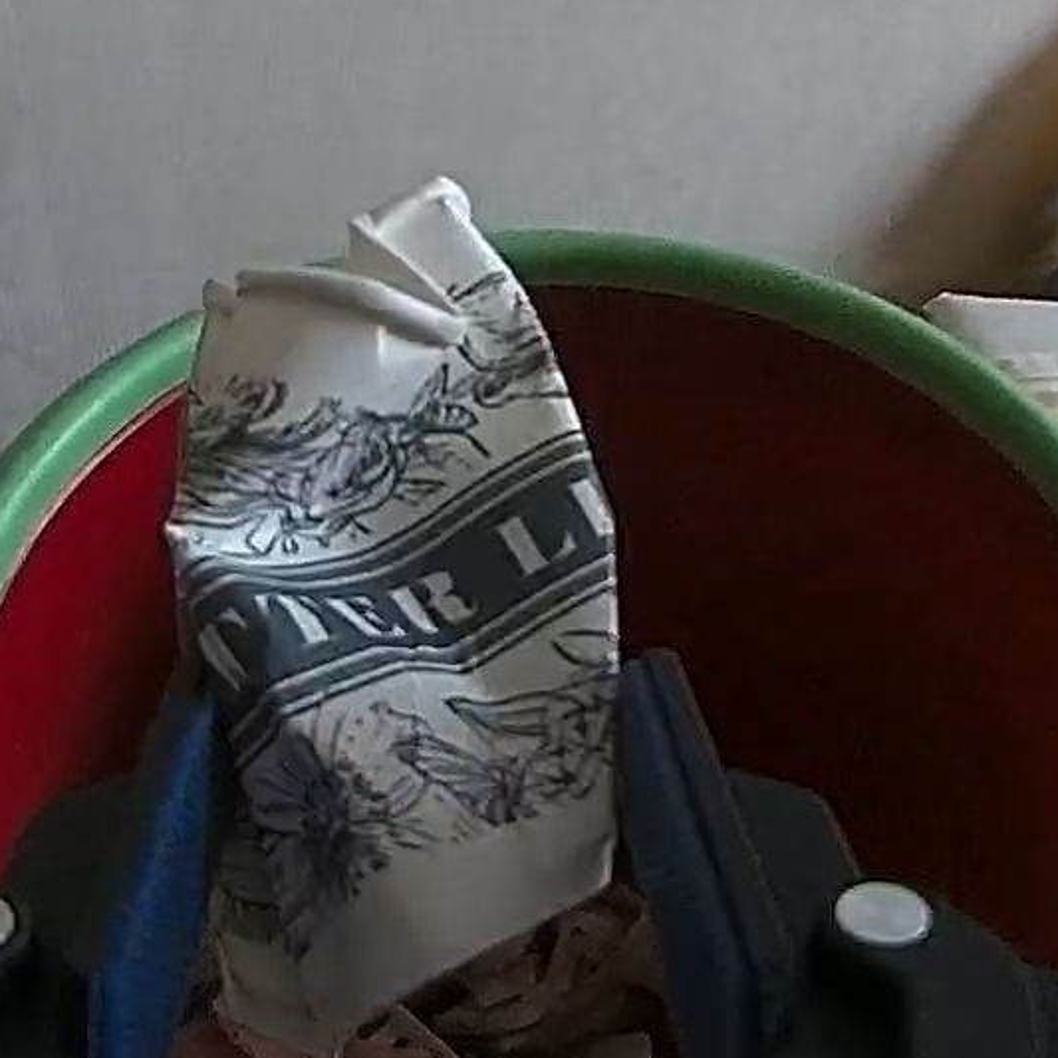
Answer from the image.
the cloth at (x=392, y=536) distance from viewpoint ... 4.8 inches
